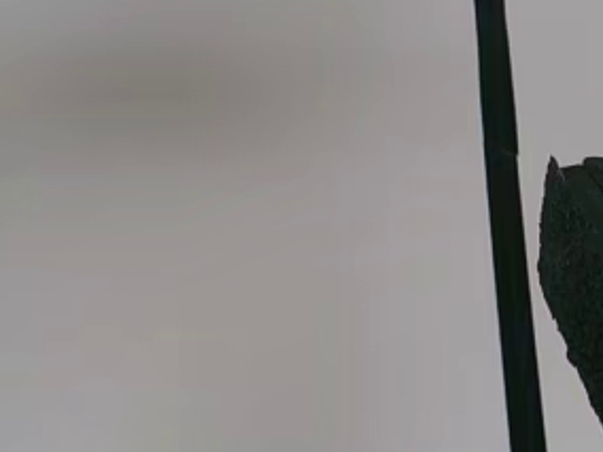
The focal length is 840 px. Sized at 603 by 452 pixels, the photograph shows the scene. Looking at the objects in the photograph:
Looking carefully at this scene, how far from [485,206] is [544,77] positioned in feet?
0.296

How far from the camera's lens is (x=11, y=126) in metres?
0.470

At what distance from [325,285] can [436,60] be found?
14.9 cm

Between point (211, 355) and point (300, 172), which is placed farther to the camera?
point (300, 172)

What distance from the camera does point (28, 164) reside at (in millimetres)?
463

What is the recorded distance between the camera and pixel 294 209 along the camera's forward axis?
45.4 centimetres

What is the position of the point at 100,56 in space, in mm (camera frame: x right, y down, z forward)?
(-118, -100, 484)

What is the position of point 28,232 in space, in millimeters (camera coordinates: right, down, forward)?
(-145, 3, 450)

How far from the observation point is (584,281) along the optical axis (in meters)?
0.101

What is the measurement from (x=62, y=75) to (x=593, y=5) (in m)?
0.320

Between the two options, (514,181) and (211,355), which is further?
(514,181)

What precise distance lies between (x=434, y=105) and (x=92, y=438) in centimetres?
25.2

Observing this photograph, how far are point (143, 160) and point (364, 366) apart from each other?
0.163 metres

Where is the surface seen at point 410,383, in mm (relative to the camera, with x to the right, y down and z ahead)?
(55, 77, 425)

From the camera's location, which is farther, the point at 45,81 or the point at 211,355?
the point at 45,81

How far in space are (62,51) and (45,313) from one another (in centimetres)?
15.4

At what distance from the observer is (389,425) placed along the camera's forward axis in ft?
1.372

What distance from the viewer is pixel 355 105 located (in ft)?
1.551

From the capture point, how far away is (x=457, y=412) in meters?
0.420

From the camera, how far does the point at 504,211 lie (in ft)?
1.484

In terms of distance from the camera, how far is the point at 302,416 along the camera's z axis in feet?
1.378
